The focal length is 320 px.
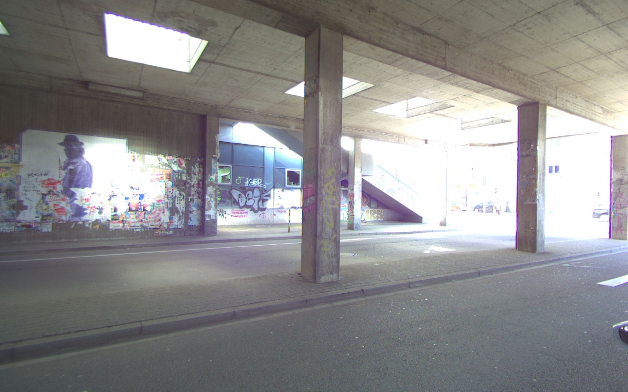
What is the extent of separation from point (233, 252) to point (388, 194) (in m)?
13.0

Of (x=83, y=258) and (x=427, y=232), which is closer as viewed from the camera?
(x=83, y=258)

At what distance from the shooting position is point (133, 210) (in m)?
11.2

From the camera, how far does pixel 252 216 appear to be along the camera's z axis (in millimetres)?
17096

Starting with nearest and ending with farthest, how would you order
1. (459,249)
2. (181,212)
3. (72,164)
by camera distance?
1. (459,249)
2. (72,164)
3. (181,212)

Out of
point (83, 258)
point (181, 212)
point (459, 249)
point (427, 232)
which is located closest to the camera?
point (83, 258)

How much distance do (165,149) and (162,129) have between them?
693 millimetres

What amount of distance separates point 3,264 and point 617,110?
19014 millimetres

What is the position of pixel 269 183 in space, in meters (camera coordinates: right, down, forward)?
(-2.54, -0.76, 17.52)

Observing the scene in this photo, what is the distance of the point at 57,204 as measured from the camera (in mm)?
10071

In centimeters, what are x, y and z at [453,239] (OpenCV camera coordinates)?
(513, 147, 1201)

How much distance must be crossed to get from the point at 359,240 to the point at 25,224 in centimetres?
1042

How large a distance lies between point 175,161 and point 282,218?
24.0 feet

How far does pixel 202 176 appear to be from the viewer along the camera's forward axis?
12231 millimetres

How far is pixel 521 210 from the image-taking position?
9190 millimetres

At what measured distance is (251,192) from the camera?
1693cm

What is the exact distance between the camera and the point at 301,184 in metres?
5.52

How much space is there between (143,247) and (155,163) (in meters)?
3.30

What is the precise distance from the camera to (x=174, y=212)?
1184 cm

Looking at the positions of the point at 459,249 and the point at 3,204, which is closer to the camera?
the point at 459,249

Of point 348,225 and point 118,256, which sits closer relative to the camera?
point 118,256

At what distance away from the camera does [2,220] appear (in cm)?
943

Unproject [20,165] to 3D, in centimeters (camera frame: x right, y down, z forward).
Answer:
(-883, -94, 960)
